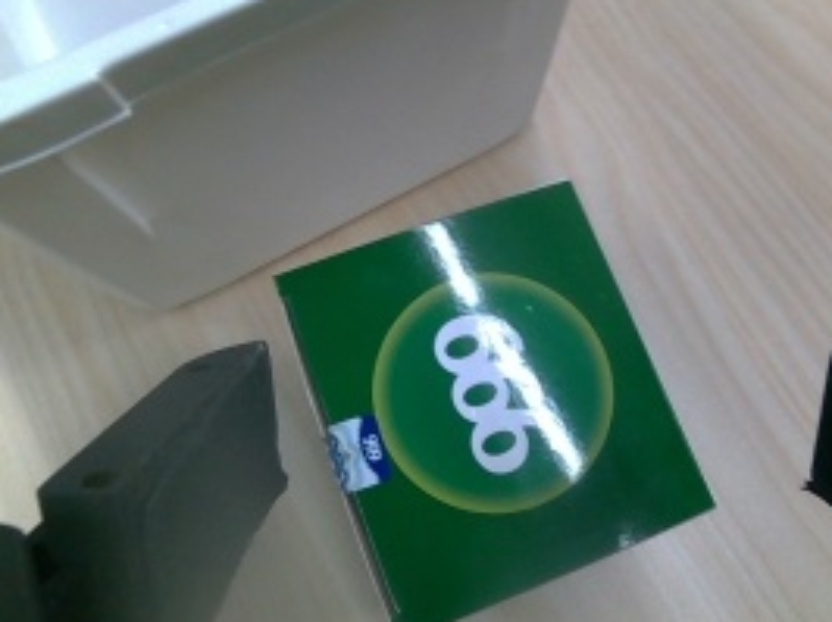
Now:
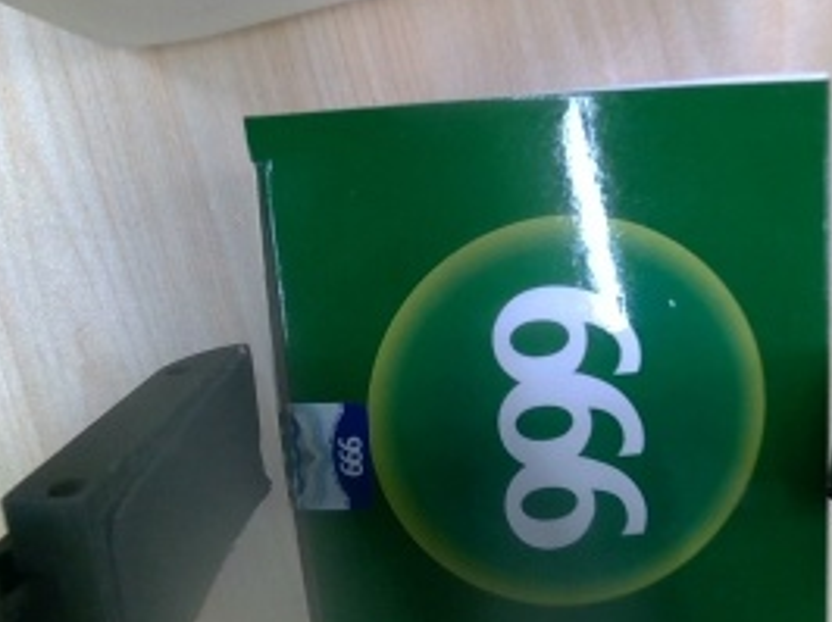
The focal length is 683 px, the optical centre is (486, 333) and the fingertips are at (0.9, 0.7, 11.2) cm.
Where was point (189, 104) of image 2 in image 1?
[212, 335]
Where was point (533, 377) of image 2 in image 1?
[465, 369]
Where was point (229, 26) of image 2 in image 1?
[235, 276]
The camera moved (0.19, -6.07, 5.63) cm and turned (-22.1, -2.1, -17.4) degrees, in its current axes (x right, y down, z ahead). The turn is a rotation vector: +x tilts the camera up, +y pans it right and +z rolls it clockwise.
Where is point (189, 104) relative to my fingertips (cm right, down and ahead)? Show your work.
Match in image 1: (212, 335)
Lens distortion: small
Corrected for the turn = (212, 335) rotated by (22.1, 2.1, 17.4) degrees = (270, -25)
Parallax in y = -25 - 104 = -129 px
Pixels from centre = -25 - 333 = -358 px
Depth = (focal length * move down - pixels from centre * move ahead) / parallax = (683 * (-6.07) - (-358) * 5.63) / (-129) = (-4145.81 - (-2015.54)) / (-129) = -2130.27 / (-129) = 16.5 cm
Right of the camera = (x - centre x) * depth / focal length = (189 - 486) * 16.5 / 683 = -7.2 cm
Down from the camera = (y - centre y) * depth / focal length = (104 - 333) * 16.5 / 683 = -5.5 cm
Offset = (right, down, depth) - fingertips = (-7.2, -5.5, 16.5) - (0.9, 0.7, 11.2) = (-8.1, -6.2, 5.3) cm
If I closed now, would that point be between the fingertips? no
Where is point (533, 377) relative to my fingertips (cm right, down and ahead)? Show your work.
Match in image 1: (465, 369)
Lens distortion: small
Corrected for the turn = (465, 369) rotated by (22.1, 2.1, 17.4) degrees = (521, 96)
Parallax in y = 96 - 377 = -281 px
Pixels from centre = 96 - 333 = -237 px
Depth = (focal length * move down - pixels from centre * move ahead) / parallax = (683 * (-6.07) - (-237) * 5.63) / (-281) = (-4145.81 - (-1334.31)) / (-281) = -2811.5 / (-281) = 10.0 cm
Right of the camera = (x - centre x) * depth / focal length = (533 - 486) * 10.0 / 683 = 0.7 cm
Down from the camera = (y - centre y) * depth / focal length = (377 - 333) * 10.0 / 683 = 0.6 cm
Offset = (right, down, depth) - fingertips = (0.7, 0.6, 10.0) - (0.9, 0.7, 11.2) = (-0.2, -0.1, -1.2) cm
If I closed now, would that point be between the fingertips? yes
